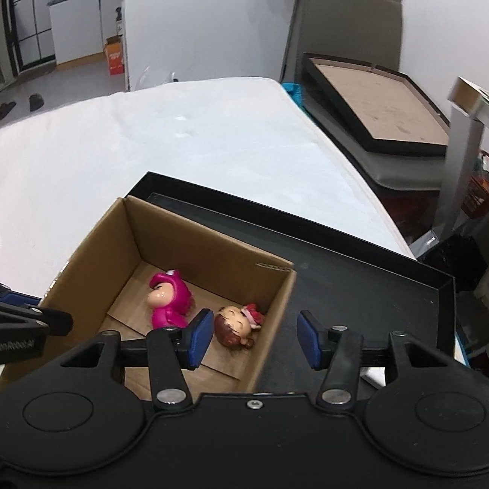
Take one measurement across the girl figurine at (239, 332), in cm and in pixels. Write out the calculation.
Real size ≈ 3.4 cm
Endpoints: (239, 308), (239, 347)
Size in the image = 347 - 308 = 39 px
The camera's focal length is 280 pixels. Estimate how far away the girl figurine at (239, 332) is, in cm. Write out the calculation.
Distance = focal length * real size / size in the image = 280 * 3.4 / 39 = 24.4 cm
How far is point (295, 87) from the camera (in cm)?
61.0
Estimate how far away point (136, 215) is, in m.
0.224
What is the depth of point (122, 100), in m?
0.519
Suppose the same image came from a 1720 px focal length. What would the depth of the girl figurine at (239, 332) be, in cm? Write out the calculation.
Distance = focal length * real size / size in the image = 1720 * 3.4 / 39 = 149.9 cm
